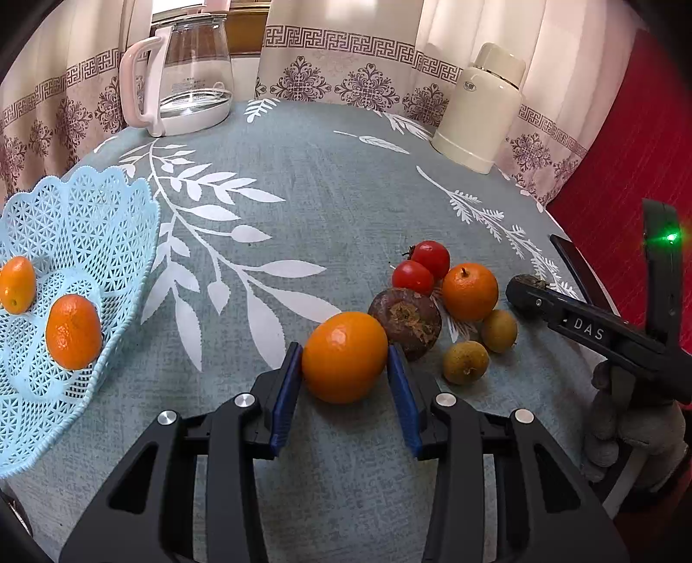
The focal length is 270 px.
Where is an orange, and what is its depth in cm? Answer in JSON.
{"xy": [344, 354], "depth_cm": 10.4}
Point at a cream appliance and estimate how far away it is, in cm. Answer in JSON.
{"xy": [481, 112], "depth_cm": 32.7}
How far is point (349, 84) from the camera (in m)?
0.475
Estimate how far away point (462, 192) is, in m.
0.306
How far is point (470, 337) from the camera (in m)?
0.164
